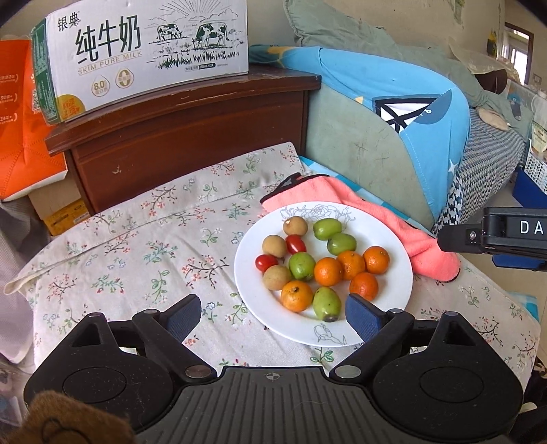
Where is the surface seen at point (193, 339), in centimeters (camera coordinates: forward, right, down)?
(23.0, -8.0, 10.3)

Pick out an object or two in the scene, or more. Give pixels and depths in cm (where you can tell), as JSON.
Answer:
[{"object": "orange box", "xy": [20, 120]}, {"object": "milk carton", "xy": [144, 55], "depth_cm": 29.0}]

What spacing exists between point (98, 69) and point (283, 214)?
0.373 meters

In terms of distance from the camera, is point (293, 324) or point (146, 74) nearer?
point (293, 324)

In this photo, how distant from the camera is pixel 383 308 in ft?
0.790

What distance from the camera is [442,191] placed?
0.331 metres

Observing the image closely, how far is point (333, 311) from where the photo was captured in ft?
0.748

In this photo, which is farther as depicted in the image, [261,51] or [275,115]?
[261,51]

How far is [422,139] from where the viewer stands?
1.030ft

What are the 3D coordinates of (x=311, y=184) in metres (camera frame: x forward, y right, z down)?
(0.379, 0.057, -0.078)

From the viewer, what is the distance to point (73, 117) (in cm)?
27.6

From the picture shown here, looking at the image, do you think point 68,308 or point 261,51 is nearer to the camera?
point 68,308

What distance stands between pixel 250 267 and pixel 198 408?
0.239 meters

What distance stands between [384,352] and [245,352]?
181 millimetres

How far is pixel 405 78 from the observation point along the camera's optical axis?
29.3 centimetres

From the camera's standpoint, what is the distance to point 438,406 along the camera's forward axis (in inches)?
1.58

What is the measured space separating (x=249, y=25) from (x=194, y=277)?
30.52 inches

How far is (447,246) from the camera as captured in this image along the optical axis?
0.465 ft
